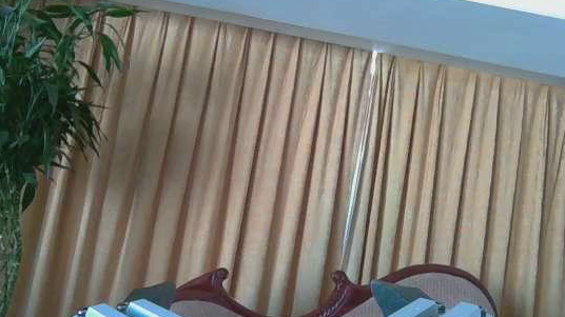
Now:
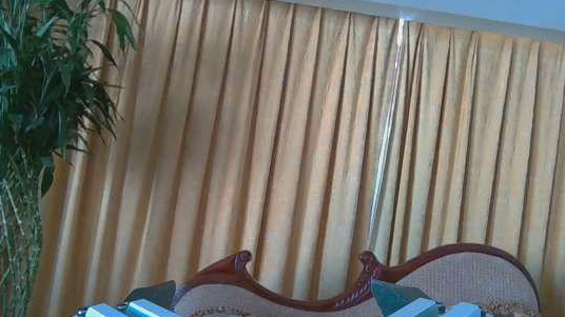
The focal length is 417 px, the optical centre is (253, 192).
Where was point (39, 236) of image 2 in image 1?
[18, 251]
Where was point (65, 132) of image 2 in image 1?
[50, 149]
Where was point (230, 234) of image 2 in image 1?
[208, 251]
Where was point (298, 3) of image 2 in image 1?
[279, 32]
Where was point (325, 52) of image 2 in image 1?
[303, 79]
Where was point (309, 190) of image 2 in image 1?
[285, 210]
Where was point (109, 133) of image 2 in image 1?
[91, 150]
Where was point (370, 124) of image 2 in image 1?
[344, 149]
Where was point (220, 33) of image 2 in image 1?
[203, 57]
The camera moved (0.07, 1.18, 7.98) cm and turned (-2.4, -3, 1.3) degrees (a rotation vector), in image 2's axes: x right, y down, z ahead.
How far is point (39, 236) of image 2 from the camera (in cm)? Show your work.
Match in image 1: (18, 251)
Lens distortion: small
With the camera's turn undone = (18, 251) rotated by (2.4, 3, -1.3) degrees = (48, 237)
Parallax in x = 48 - 39 = 9 px, too small to triangulate
Estimated depth: about 183.5 cm
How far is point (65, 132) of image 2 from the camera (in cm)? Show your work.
Match in image 1: (50, 149)
Lens distortion: small
With the camera's turn undone = (50, 149) rotated by (2.4, 3, -1.3) degrees = (74, 137)
Parallax in x = 74 - 65 = 9 px, too small to triangulate
Estimated depth: about 166.5 cm
